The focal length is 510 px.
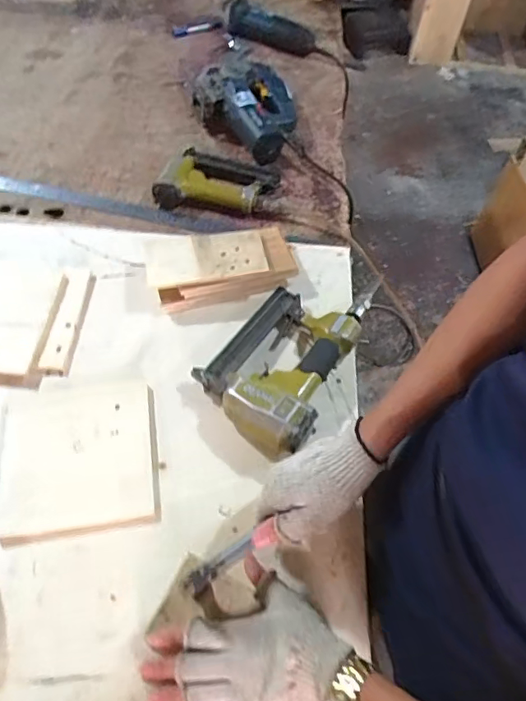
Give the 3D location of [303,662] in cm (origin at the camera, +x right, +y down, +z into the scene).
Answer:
(3.7, 28.3, 46.2)

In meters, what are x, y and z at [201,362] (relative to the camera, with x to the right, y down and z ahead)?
(-0.081, 0.016, 0.675)

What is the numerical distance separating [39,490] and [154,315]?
10.59 inches

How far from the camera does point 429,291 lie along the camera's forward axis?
1720mm

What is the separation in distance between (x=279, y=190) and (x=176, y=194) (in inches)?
7.05

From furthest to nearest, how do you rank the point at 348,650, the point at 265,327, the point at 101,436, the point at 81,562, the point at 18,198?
1. the point at 18,198
2. the point at 265,327
3. the point at 101,436
4. the point at 81,562
5. the point at 348,650

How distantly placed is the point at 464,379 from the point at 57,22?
120.6 cm

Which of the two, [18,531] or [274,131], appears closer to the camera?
[18,531]

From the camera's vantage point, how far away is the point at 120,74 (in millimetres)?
1074

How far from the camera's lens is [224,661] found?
1.560 feet

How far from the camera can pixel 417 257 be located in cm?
180.2

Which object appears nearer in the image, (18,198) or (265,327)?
(265,327)

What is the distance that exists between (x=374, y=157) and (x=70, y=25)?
4.183 ft

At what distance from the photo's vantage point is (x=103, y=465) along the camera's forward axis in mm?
596

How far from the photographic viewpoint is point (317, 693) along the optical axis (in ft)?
1.495

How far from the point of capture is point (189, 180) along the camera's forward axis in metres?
0.870

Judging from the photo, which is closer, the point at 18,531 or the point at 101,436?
the point at 18,531

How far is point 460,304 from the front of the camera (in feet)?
1.569

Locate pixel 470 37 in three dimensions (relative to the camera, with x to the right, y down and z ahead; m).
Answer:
(0.918, -1.388, 2.264)

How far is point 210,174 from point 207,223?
10.0 cm

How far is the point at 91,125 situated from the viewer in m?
0.979

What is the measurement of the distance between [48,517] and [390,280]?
4.635 ft

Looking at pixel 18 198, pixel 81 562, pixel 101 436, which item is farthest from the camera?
pixel 18 198
